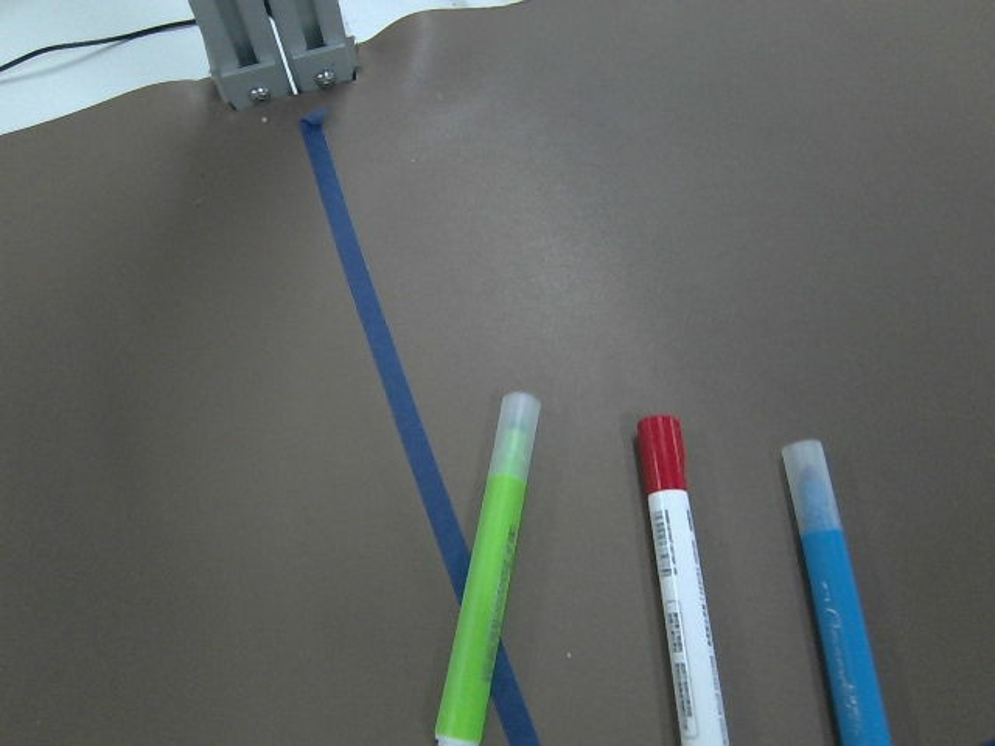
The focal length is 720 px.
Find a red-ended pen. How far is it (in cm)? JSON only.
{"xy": [661, 443], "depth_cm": 28.1}
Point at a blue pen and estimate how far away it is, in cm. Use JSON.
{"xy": [858, 706], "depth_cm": 24.4}
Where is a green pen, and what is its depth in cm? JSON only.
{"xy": [482, 613], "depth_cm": 25.6}
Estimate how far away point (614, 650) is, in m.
0.262
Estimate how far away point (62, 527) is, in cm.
27.9
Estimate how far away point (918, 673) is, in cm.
26.0
